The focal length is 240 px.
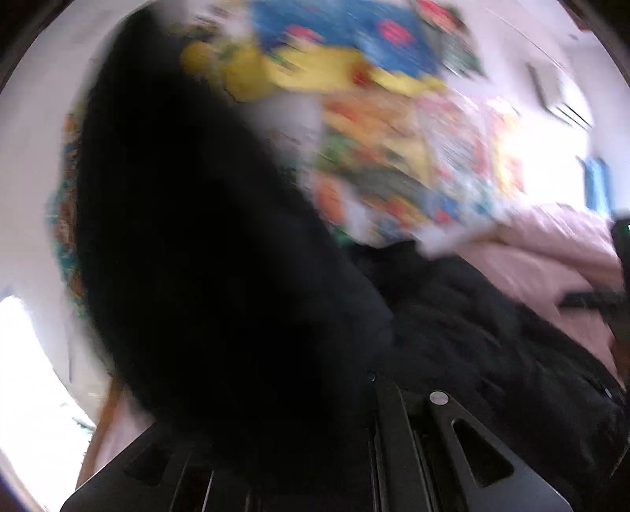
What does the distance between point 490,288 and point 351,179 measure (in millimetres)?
391

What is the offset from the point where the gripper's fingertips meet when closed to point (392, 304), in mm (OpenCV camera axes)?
(156, 43, 338)

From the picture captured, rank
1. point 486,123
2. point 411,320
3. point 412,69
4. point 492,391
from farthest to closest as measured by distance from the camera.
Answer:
point 486,123 > point 412,69 > point 411,320 > point 492,391

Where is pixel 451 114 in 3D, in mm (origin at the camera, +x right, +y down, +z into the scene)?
(394, -438, 519)

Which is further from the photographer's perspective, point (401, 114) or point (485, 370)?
point (401, 114)

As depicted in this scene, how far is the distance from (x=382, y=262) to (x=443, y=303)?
15.5 cm

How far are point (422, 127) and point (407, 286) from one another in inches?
16.42

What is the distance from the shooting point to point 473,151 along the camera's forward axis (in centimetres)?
57.6

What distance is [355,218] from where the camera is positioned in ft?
1.827

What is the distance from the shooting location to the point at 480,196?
63.7cm

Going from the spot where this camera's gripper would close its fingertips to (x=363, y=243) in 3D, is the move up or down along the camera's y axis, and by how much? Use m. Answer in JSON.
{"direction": "up", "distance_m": 0.090}

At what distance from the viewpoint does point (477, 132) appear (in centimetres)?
55.7

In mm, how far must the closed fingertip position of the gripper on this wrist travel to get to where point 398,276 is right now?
398

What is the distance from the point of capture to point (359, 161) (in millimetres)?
510

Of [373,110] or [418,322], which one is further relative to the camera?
[373,110]

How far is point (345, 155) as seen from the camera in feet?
1.636

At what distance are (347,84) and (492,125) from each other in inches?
22.10

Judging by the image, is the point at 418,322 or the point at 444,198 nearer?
the point at 418,322

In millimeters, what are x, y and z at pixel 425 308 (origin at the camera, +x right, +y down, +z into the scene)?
(196, 77, 398)

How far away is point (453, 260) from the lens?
0.512 metres

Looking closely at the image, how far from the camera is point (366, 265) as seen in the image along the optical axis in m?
0.501

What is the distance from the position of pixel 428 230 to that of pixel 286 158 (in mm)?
428

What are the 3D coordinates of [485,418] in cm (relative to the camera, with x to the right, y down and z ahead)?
(22.4, 20.1, 21.2)

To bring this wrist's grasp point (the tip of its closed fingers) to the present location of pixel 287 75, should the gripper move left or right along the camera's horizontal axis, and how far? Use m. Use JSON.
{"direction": "left", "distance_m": 0.058}

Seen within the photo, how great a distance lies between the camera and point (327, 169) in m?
0.500

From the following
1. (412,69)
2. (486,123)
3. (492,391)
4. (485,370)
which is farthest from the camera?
(486,123)

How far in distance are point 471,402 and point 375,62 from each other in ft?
2.337
